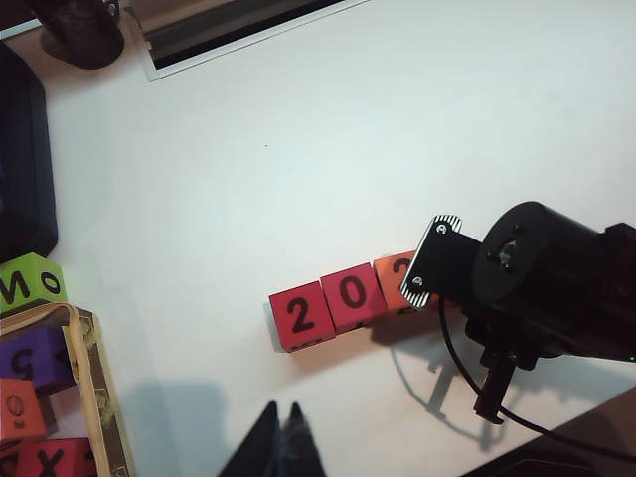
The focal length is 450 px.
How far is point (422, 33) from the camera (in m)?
0.590
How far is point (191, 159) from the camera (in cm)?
54.1
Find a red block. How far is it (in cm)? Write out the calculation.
Location: (301, 312)
Opposite edges: (293, 288), (310, 345)
Size in pixels = sqrt((310 - 293)^2 + (345 - 288)^2) = 59 px
Actual size: about 5.6 cm
Distance from the camera = focal length * actual size / size in pixels = 450 * 5.6 / 59 = 42.7 cm
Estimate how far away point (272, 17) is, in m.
0.612
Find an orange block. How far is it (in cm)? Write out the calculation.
Location: (21, 414)
Opposite edges: (22, 381), (22, 440)
Size in pixels = 440 - 381 = 59 px
Actual size: about 5.2 cm
Distance from the camera = focal length * actual size / size in pixels = 450 * 5.2 / 59 = 39.7 cm
